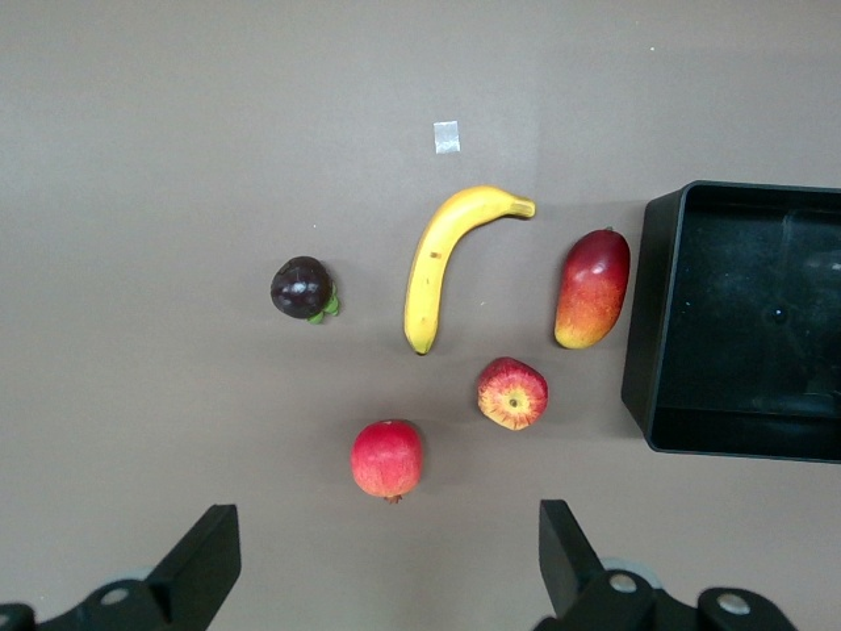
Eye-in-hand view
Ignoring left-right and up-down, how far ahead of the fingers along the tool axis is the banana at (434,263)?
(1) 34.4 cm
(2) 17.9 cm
1
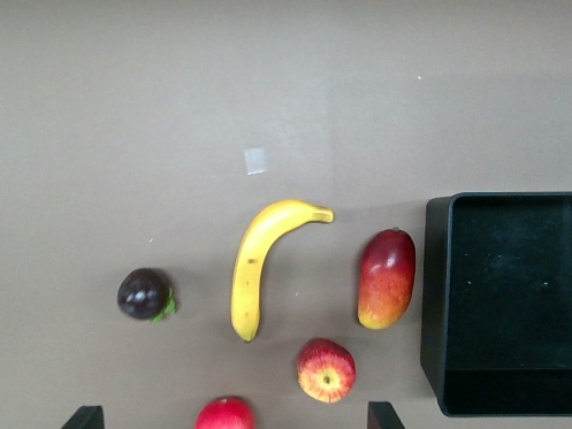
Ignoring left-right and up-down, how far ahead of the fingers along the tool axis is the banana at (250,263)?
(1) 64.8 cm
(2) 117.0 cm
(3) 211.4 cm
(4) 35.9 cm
4
